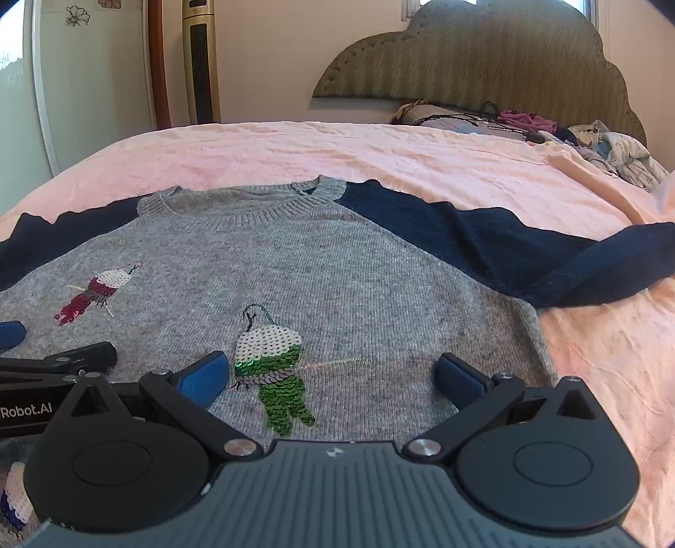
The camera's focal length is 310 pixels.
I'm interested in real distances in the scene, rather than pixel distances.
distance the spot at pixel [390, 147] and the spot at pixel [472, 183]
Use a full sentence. Taking depth into account, the spot at pixel [390, 147] and the spot at pixel [472, 183] are 15.3 centimeters apart.
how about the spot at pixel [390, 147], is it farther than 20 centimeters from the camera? yes
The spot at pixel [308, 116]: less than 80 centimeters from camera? no
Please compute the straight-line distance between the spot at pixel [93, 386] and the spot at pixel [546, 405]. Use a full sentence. The Euclidean distance from the spot at pixel [93, 386] to the spot at pixel [546, 405] measures 12.5 centimeters.
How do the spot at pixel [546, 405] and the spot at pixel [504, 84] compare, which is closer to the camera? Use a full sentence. The nearer to the camera, of the spot at pixel [546, 405] and the spot at pixel [504, 84], is the spot at pixel [546, 405].
